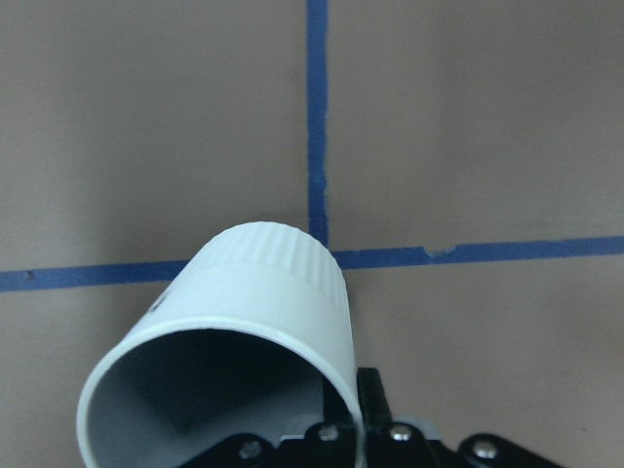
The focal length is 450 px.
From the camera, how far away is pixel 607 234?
0.234m

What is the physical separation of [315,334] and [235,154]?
0.362 feet

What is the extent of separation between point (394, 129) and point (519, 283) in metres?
0.104

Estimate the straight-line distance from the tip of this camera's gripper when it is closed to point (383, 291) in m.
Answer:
0.076

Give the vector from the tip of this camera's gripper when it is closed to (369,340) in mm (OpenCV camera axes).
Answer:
(15, -3, 71)

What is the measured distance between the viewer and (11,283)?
0.208m

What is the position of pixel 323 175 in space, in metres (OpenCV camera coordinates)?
(0.003, -0.027, 0.213)

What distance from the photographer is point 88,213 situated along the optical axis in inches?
8.11

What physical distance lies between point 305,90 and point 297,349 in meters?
0.129

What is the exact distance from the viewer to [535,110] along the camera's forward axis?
218mm

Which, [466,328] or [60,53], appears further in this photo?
[466,328]

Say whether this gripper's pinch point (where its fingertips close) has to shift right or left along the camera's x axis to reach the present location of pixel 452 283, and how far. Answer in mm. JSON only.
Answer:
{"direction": "right", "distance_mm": 58}

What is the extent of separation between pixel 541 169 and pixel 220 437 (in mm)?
191

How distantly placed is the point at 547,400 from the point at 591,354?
0.035 m

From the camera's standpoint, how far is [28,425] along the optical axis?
222 millimetres

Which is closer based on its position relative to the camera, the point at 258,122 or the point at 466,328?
the point at 258,122

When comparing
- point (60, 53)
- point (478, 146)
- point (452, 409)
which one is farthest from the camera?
point (452, 409)

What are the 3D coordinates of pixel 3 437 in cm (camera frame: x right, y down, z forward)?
(-15.5, 10.1, 22.2)

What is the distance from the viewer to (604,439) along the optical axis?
0.259 meters

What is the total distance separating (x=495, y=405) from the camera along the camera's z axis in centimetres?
24.7

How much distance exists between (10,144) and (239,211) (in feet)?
0.339

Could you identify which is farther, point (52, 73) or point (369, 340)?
point (369, 340)

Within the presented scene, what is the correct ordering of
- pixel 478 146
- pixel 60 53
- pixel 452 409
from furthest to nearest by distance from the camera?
pixel 452 409 → pixel 478 146 → pixel 60 53

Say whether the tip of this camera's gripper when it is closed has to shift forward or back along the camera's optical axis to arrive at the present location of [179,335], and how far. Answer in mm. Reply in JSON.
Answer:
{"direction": "forward", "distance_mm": 23}

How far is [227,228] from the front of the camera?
213 millimetres

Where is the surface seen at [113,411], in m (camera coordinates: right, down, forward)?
(-0.060, 0.053, 0.132)

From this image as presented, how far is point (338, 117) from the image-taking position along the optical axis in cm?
20.9
